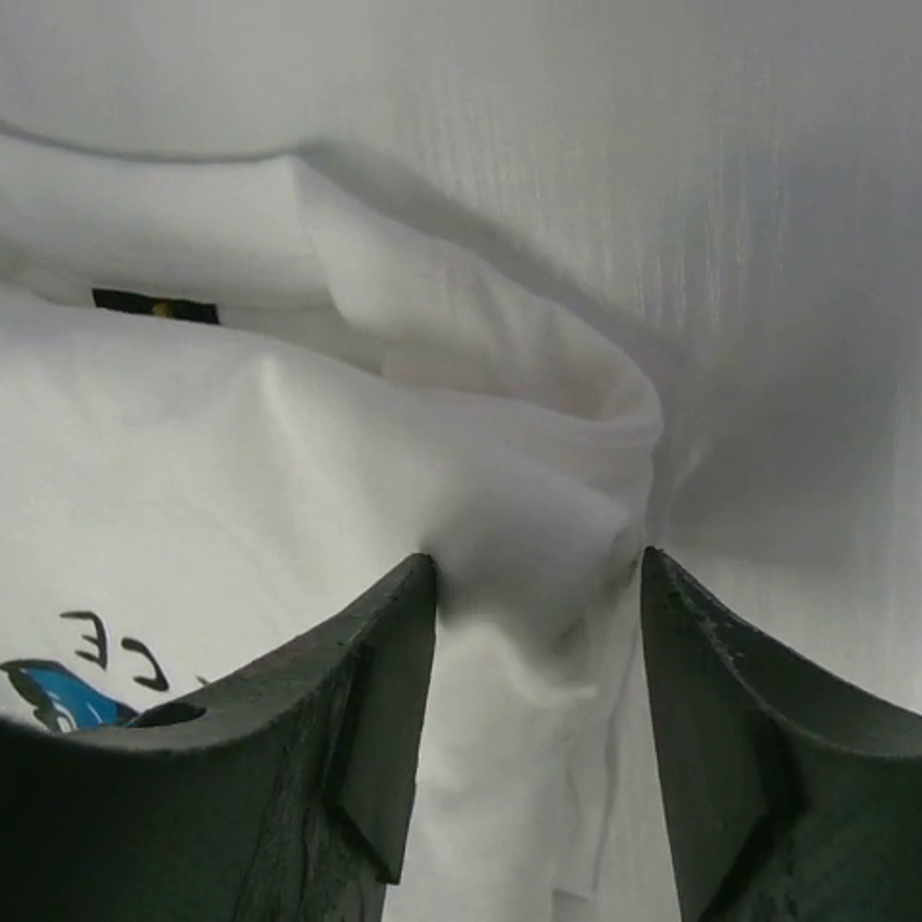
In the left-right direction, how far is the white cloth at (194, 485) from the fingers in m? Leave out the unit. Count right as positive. -0.077
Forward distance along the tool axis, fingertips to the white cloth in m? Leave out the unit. 0.023
